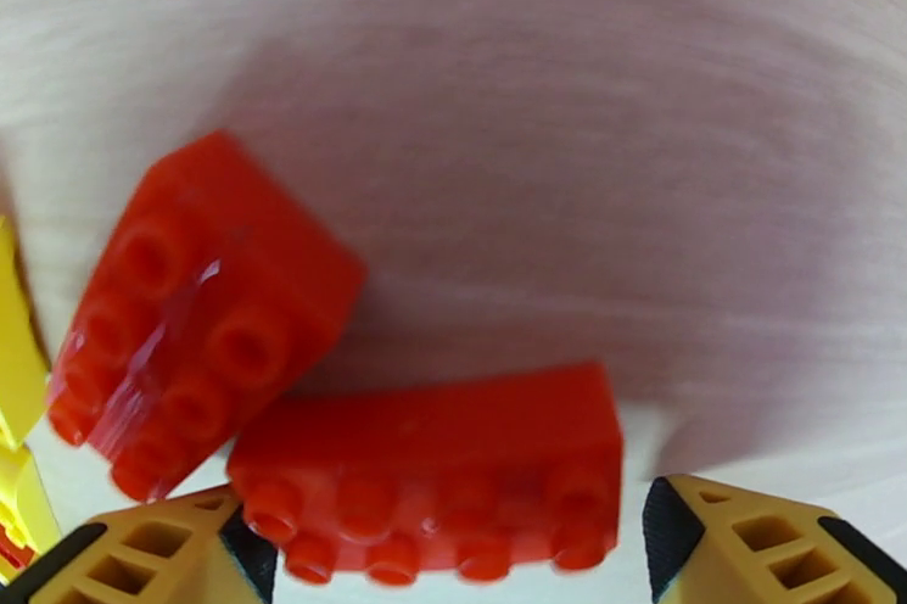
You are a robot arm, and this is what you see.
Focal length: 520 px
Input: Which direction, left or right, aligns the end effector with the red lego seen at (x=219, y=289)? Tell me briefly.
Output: The red lego seen at (x=219, y=289) lies to the gripper's left.
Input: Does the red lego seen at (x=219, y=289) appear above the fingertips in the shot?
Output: Yes.
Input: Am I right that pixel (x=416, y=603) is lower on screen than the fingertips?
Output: Yes.
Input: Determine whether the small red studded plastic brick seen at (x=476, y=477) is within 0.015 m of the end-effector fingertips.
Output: no
